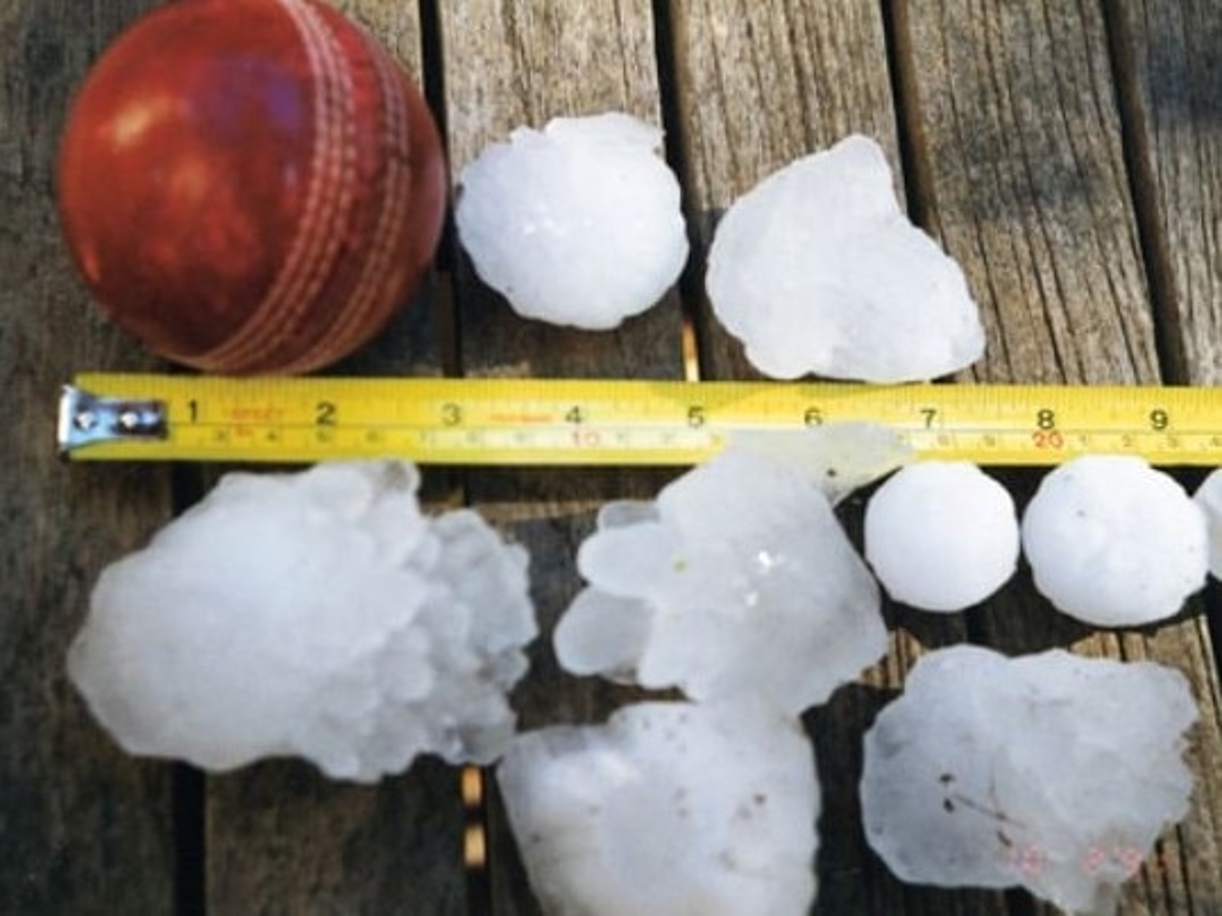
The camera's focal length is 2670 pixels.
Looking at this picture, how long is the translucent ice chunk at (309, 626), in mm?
That's around 85 millimeters.
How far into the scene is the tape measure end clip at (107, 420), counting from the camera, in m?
Roughly 0.521 meters from the viewpoint.
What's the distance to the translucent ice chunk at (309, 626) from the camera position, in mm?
The camera is 488 millimeters from the translucent ice chunk at (309, 626).
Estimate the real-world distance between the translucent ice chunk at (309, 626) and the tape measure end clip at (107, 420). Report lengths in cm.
That's roughly 6.7 centimeters.
